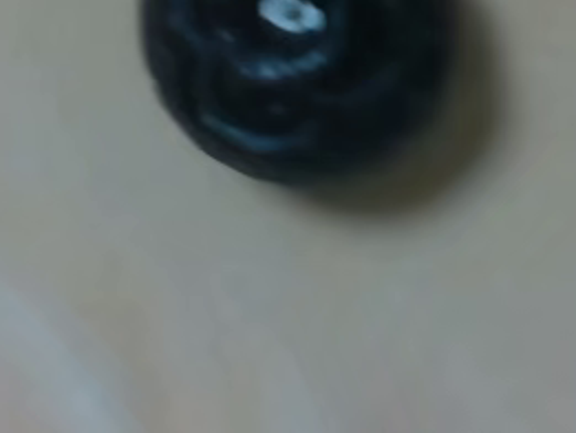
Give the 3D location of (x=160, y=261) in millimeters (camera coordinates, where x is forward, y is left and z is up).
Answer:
(279, 27, -9)

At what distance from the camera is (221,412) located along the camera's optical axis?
0.282 meters

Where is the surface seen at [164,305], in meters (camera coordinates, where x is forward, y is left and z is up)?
(0.280, 0.026, -0.019)

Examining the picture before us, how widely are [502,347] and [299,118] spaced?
7.9 centimetres

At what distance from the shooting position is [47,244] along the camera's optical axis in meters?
0.280

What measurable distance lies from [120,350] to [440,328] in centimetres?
6.7

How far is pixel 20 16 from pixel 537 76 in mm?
107

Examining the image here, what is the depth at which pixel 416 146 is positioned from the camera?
0.895ft

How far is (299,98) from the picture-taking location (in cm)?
22.4

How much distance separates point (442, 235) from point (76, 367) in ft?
0.268

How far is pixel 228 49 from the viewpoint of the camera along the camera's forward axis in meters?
0.224

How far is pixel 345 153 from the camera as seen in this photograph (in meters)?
0.231

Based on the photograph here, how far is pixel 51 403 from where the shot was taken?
0.932ft

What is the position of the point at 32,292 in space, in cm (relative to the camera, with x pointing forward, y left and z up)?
(28.2, 5.4, -1.6)

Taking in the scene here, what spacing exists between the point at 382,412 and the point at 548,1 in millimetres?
91

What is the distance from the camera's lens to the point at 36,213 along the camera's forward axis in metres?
0.280

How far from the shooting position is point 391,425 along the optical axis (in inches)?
11.02
